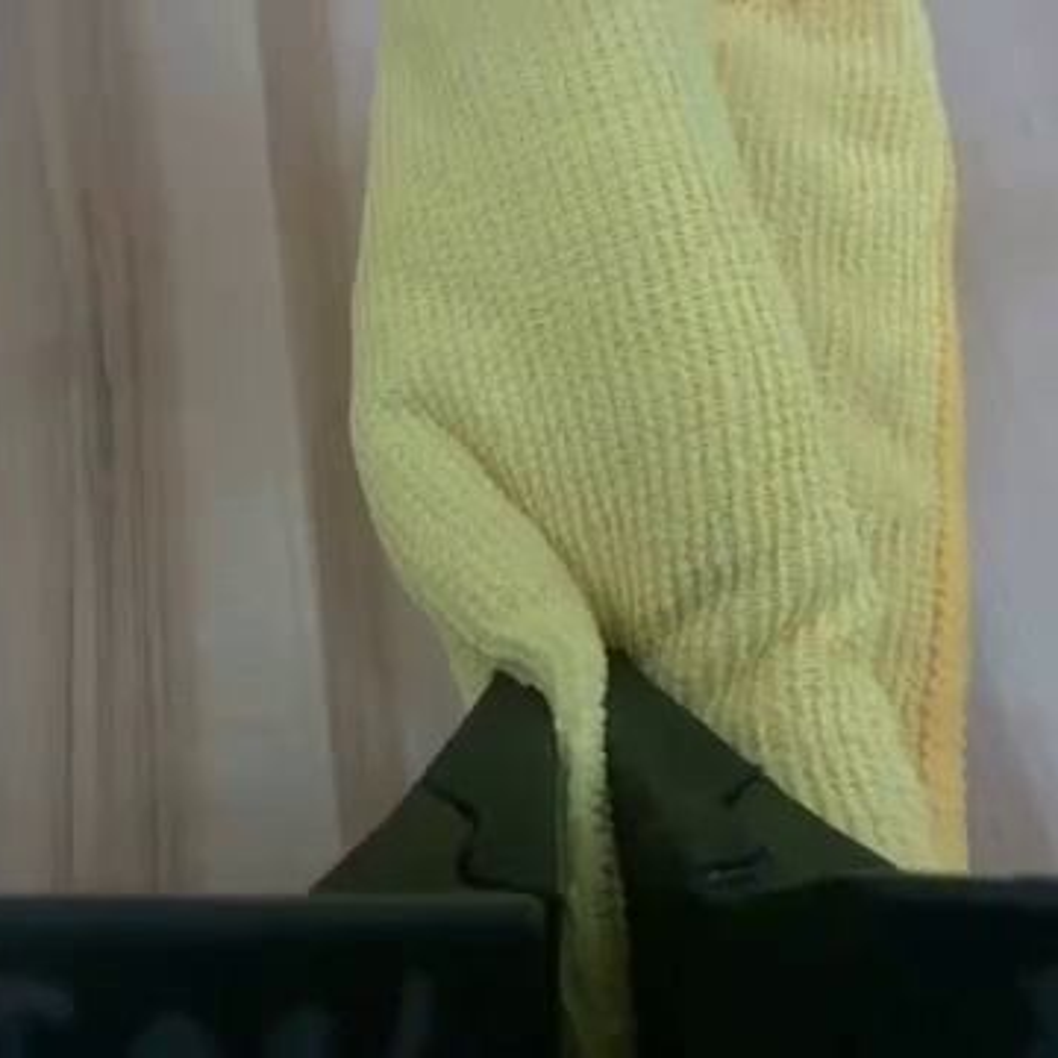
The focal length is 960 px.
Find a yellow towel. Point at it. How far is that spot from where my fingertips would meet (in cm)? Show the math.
Where the fingertips would meet: at (545, 694), depth ≈ 10.9 cm
Yellow towel: at (656, 386), depth ≈ 11.3 cm
Forward = object depth - fingertip depth = 11.3 - 10.9 = 0.4 cm
Right of the fingertips ≈ 1.4 cm
Down from the fingertips ≈ -3.6 cm
Total distance = √(forward² + right² + down²) = √(0.4² + 1.4² + (-3.6)²) = 3.9 cm
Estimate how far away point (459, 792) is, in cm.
7.3
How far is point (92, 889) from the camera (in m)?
0.107
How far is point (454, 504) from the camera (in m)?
0.116
